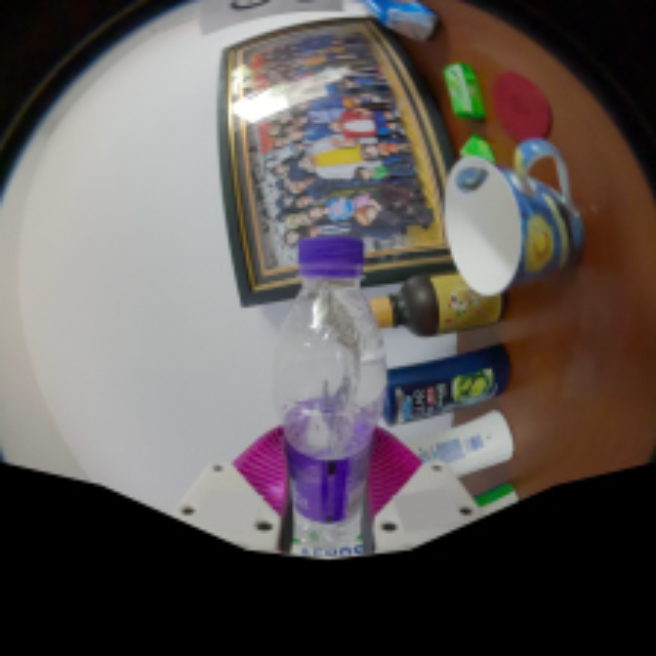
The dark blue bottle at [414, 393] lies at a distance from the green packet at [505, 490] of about 8.4 inches.
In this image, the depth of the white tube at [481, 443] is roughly 10.1 inches.
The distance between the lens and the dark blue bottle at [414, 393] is 10.4 inches.
